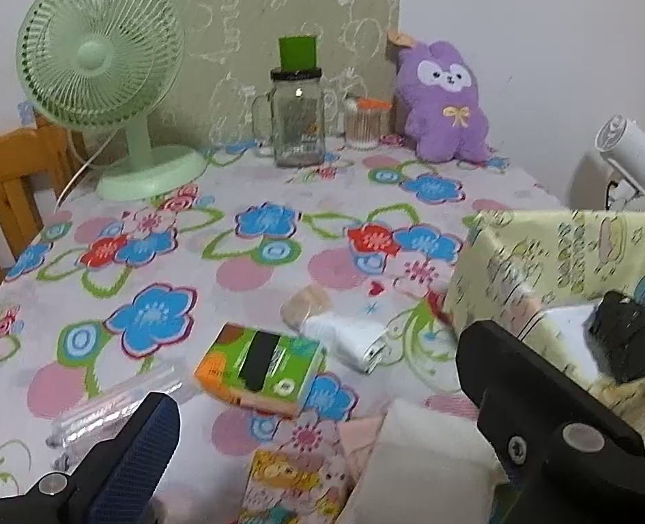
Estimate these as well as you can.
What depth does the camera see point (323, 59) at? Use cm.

Looks like 64.3 centimeters.

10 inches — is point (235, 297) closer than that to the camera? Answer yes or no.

No

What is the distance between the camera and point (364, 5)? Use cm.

59.7 centimeters or so.

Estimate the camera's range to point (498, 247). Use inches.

The camera is 9.0 inches from point (498, 247).

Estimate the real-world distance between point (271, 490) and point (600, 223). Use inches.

Around 11.4 inches, point to point.

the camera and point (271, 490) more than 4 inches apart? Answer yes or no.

Yes

